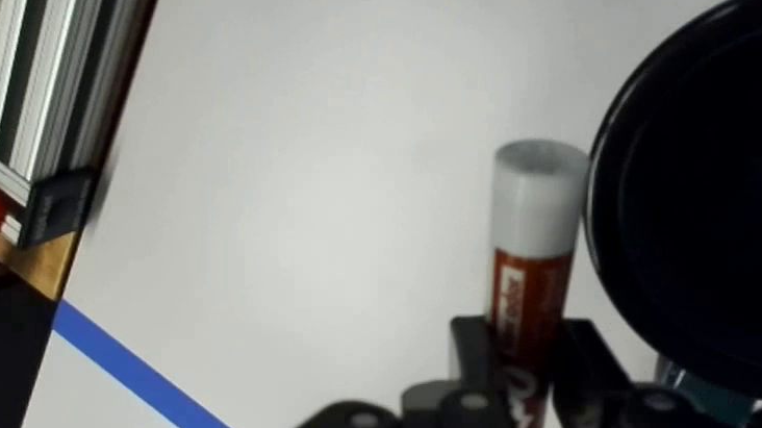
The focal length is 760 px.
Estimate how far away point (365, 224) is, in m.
0.329
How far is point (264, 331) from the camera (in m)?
0.371
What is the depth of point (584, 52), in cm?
27.1
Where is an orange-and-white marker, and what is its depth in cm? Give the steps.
Location: (541, 168)
Edges: (489, 289), (564, 297)
Size in the image = √((564 − 489)² + (297 − 289)²) = 75 px
Real size ≈ 1.6 cm
Depth = focal length × real size ÷ size in the image = 760 × 1.6 ÷ 75 = 16.2 cm
